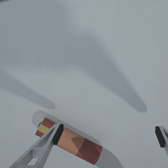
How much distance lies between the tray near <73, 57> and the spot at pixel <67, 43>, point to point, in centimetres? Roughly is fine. Estimated: 1 centimetre.
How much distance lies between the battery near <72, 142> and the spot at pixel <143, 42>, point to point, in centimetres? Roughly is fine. Estimated: 9 centimetres.
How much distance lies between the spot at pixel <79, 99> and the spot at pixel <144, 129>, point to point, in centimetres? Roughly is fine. Estimated: 6 centimetres.
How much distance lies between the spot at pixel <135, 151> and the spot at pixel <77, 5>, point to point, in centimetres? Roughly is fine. Estimated: 12 centimetres.
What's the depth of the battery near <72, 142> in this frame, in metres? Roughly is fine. Roughly 0.16 metres from the viewpoint.
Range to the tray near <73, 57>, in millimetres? That's 159 millimetres.
